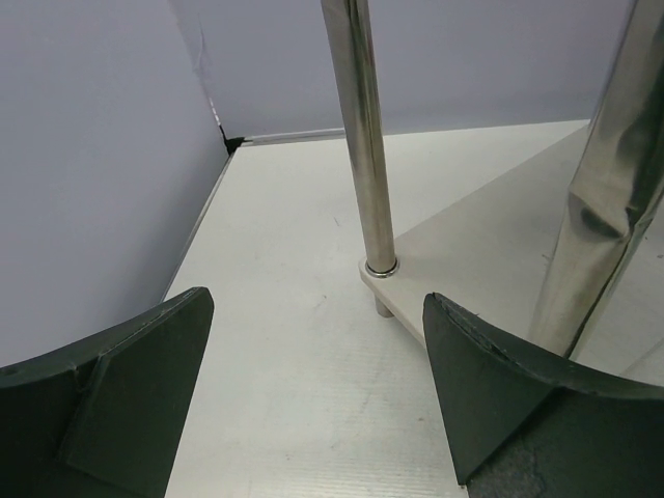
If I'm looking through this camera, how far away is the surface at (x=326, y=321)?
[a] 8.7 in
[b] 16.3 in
[b]
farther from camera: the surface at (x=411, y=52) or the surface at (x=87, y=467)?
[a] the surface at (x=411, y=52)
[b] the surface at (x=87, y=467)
[a]
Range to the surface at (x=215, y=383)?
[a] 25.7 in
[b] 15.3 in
[b]
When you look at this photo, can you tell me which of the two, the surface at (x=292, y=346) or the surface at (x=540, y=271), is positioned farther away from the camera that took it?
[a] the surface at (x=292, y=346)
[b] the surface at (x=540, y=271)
[a]
